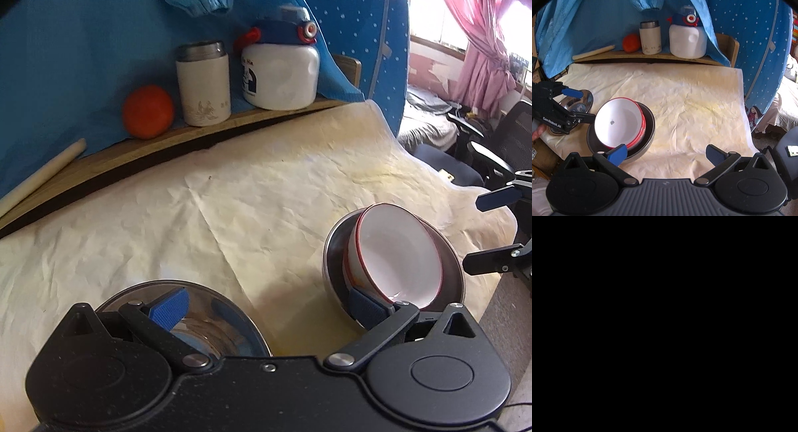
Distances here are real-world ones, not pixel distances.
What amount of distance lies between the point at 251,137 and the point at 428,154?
3.673 ft

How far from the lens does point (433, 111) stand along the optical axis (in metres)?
1.577

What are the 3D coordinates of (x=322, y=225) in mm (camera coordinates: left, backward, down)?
(-58, -266, -3)

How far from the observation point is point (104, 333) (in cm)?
6.2

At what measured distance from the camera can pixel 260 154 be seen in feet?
1.167

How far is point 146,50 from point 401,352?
1.187 ft

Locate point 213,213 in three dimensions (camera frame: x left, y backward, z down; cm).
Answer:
(6.2, -27.9, -1.8)

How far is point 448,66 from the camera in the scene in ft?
5.228

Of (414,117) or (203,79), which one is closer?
(203,79)

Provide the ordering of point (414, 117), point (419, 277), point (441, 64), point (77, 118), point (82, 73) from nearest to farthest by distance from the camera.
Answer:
point (419, 277)
point (82, 73)
point (77, 118)
point (414, 117)
point (441, 64)

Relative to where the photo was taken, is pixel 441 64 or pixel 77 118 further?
pixel 441 64

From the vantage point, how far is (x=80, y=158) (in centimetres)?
26.5

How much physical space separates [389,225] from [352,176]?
0.168 m

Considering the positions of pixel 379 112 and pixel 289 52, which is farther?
pixel 379 112

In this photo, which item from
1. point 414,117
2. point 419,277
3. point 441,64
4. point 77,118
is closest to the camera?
point 419,277

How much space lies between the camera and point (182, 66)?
9.54 inches

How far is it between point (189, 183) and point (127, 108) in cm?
13.3

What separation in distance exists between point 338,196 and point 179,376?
28.1 centimetres

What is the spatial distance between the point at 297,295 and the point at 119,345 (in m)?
0.169

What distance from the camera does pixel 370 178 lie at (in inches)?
12.92

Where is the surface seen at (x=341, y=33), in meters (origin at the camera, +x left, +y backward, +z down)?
(-0.151, -0.383, -0.407)

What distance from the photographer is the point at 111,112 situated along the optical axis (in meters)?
0.263

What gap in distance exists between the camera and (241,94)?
13.14 inches
